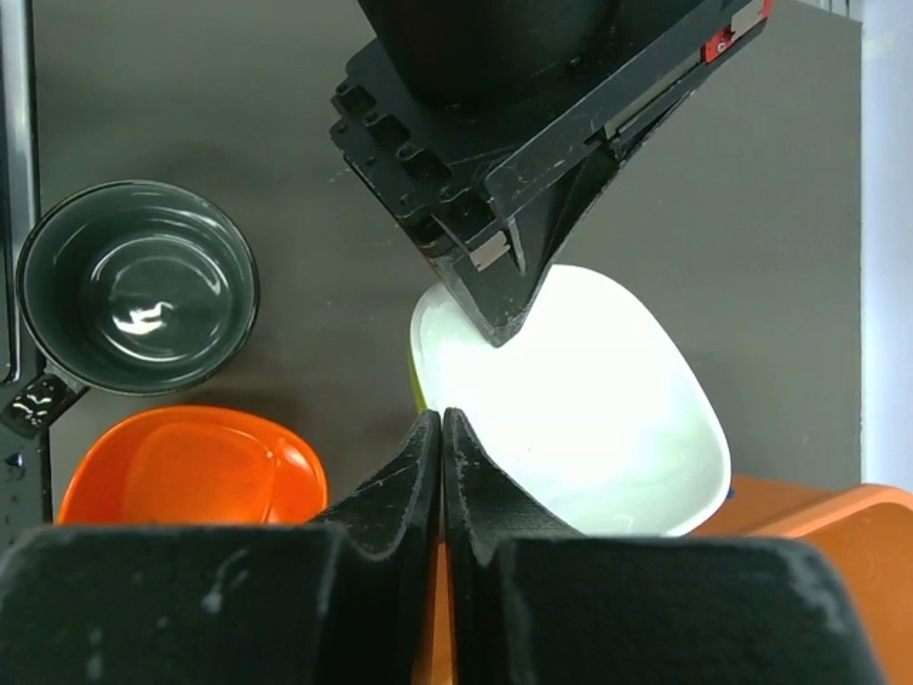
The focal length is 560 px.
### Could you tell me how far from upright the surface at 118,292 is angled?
89 deg

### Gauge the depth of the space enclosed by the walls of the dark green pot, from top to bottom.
8.1cm

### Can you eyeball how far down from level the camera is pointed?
65 deg

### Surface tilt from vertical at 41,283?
5 deg

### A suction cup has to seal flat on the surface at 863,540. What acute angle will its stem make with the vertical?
89 deg

